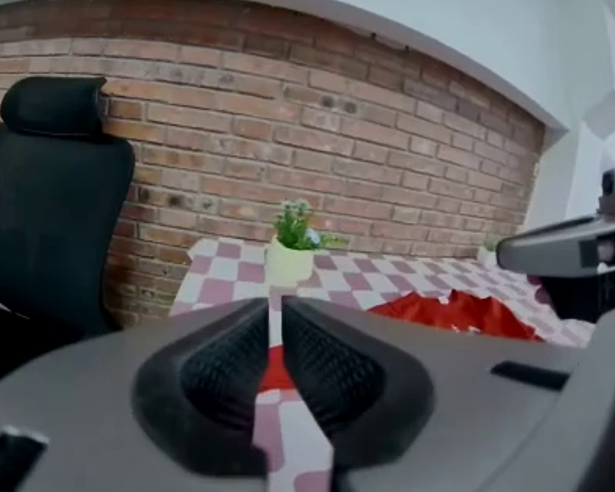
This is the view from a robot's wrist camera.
The point at (x=460, y=151) is how far from the camera?
=> 29.5 inches
Which is the far one, the point at (x=375, y=120) or the point at (x=323, y=60)?
=> the point at (x=375, y=120)
The point at (x=294, y=234) and the small potted plant at (x=288, y=252): distance?
=> 1.6 inches
is the small potted plant at (x=288, y=252) further away than 51 inches from cam
Reply YES or NO.
=> NO
distance from camera to the point at (x=313, y=268)?
=> 25.4 inches
Guess how far the point at (x=294, y=234) is from the lens.
=> 21.2 inches
is the point at (x=461, y=120) more distant from the lens than the point at (x=150, y=25)
Reply YES or NO.
=> YES
